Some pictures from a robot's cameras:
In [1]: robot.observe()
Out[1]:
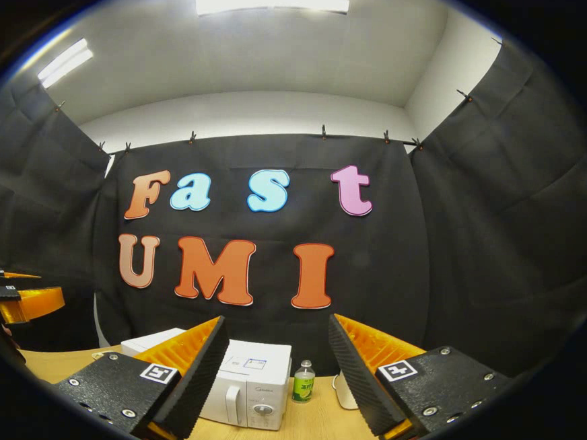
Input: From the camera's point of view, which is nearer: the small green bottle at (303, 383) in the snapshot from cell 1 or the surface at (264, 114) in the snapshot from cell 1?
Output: the small green bottle at (303, 383) in the snapshot from cell 1
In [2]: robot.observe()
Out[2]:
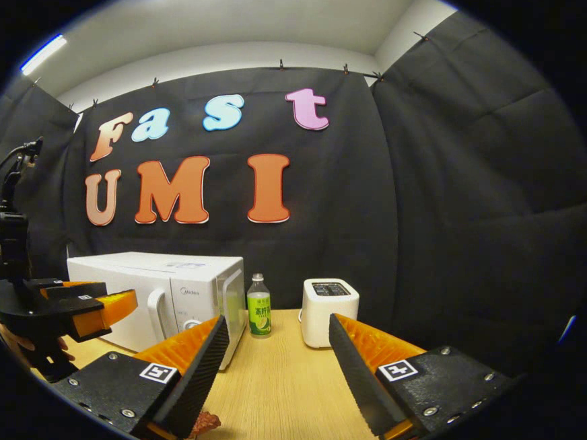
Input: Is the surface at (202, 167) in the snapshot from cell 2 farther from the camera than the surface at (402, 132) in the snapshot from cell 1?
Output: nope
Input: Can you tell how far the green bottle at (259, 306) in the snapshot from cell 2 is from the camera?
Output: approximately 49.7cm
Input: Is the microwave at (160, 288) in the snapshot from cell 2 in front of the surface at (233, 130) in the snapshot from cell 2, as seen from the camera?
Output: yep
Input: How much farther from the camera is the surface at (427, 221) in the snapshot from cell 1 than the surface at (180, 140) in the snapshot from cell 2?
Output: 11.5cm
